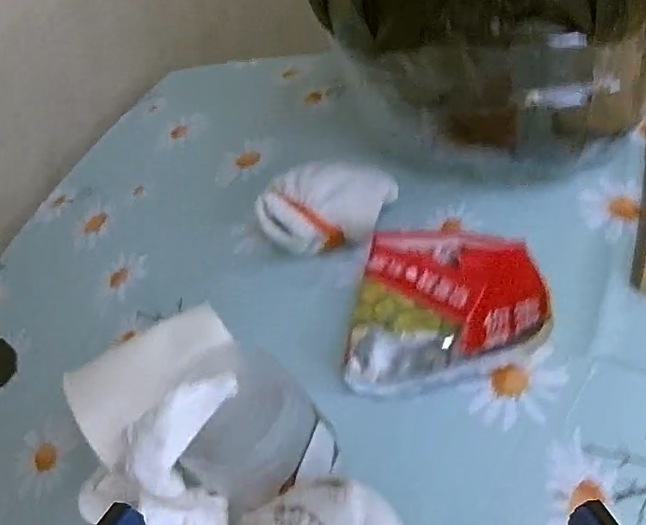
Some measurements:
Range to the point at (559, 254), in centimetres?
29.4 centimetres.
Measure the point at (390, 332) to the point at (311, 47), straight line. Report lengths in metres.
0.884 metres.
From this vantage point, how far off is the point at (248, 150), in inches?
18.4 inches.
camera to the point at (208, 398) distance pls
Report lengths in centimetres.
20.5 centimetres.
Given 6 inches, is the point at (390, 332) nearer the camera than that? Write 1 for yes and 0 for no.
0
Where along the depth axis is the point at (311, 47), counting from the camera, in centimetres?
100.9 centimetres.
